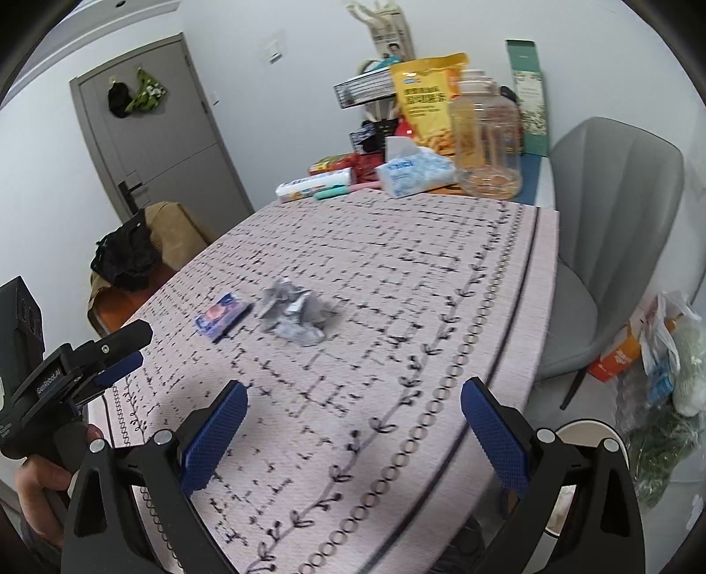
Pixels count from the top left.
distance from camera to the surface at (465, 400) (millimetres) = 107
the surface at (331, 479) camera distance (millimetres) = 171
the surface at (486, 413)/the surface at (300, 137) farther from lens = surface at (300, 137)
the surface at (268, 188) observed depth (millimetres) = 1764
deeper of the surface at (317, 201) and the surface at (342, 324) = surface at (317, 201)
